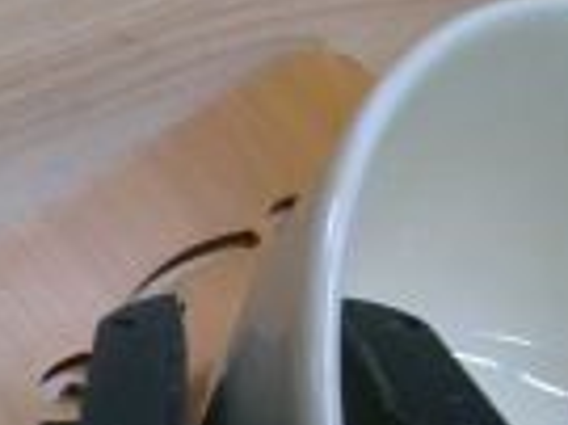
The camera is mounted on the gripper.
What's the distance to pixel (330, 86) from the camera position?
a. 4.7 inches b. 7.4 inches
b
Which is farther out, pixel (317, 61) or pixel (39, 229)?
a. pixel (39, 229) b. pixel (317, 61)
b
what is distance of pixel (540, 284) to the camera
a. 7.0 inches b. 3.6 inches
a
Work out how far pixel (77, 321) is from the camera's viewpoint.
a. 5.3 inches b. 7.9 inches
a
